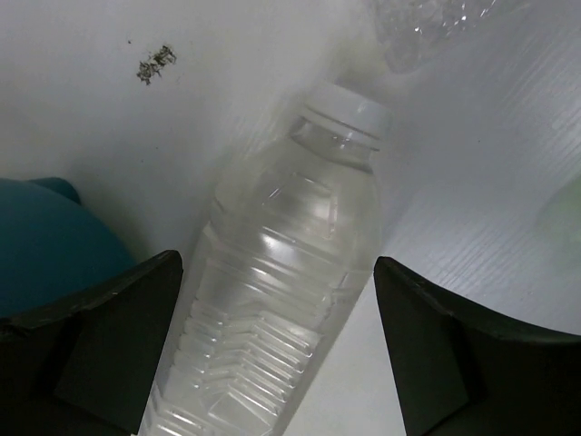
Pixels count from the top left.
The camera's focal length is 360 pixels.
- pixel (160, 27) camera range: 22 cm
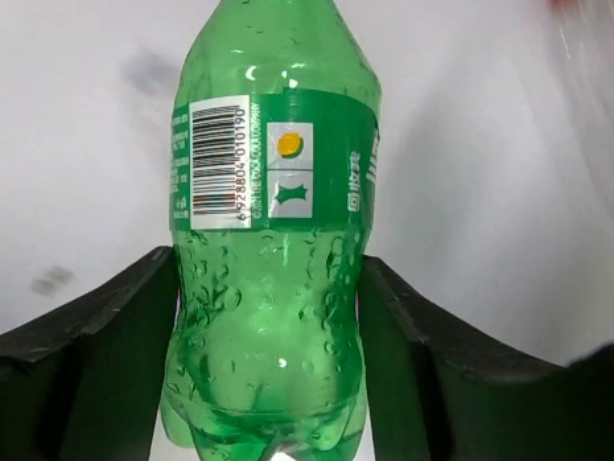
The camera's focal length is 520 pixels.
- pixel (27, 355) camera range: 7 cm
